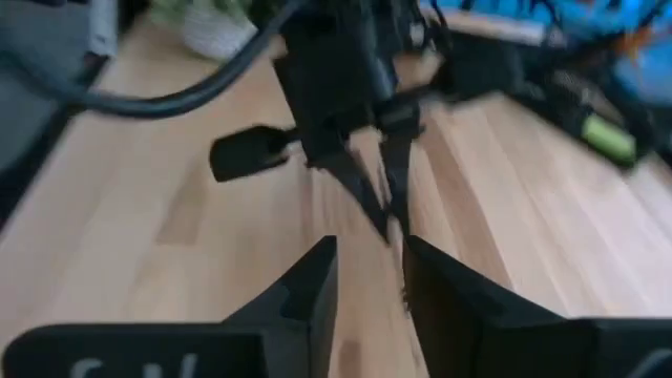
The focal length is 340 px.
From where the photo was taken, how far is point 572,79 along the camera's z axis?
470mm

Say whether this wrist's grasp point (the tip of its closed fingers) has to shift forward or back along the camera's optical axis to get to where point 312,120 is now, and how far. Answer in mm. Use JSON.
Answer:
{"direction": "forward", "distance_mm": 84}

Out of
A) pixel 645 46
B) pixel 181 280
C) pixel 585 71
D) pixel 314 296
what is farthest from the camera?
pixel 585 71

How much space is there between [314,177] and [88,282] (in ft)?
0.630

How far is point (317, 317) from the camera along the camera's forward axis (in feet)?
0.212

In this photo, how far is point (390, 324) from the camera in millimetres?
254

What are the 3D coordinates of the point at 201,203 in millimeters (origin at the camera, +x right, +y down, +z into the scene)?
(-119, 11, 288)

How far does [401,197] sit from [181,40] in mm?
369

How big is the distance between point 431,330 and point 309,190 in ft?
0.808

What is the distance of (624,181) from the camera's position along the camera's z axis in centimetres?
42.3

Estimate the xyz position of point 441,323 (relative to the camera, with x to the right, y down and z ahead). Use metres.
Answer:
(0.022, 0.030, 0.075)

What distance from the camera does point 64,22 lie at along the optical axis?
0.404m

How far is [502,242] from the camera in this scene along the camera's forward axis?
325 millimetres

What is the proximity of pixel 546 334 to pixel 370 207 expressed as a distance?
7.47 inches

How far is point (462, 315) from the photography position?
65mm

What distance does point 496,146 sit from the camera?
1.370ft

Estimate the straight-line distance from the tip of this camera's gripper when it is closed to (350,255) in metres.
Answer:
0.179

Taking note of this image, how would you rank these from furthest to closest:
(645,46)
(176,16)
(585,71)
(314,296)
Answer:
1. (585,71)
2. (645,46)
3. (176,16)
4. (314,296)

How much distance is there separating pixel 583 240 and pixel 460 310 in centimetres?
35.9

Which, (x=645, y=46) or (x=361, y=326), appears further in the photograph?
(x=645, y=46)

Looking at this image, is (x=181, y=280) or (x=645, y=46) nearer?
(x=181, y=280)

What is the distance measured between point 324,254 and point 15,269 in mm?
258

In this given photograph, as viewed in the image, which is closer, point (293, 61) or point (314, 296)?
point (314, 296)

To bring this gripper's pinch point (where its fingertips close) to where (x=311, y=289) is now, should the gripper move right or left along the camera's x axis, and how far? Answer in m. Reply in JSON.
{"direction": "left", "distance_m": 0.017}

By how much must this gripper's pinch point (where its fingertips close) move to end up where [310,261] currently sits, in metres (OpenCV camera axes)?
(-0.018, -0.001, -0.025)

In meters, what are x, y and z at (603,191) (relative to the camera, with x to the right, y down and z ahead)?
(0.310, 0.002, 0.403)

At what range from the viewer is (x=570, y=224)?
358 mm
